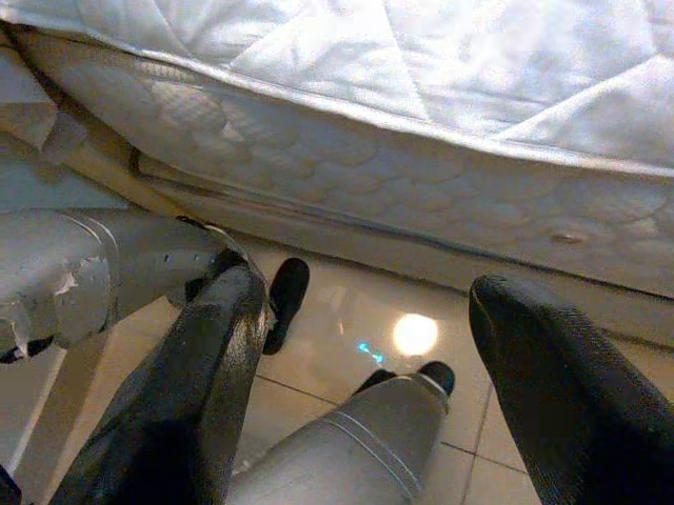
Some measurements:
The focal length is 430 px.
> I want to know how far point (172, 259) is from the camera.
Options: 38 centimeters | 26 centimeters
38 centimeters
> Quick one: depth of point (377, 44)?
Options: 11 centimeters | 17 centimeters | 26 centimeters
26 centimeters
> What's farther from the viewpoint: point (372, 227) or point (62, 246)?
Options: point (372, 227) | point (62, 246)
point (372, 227)
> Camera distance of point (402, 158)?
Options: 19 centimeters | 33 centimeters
33 centimeters
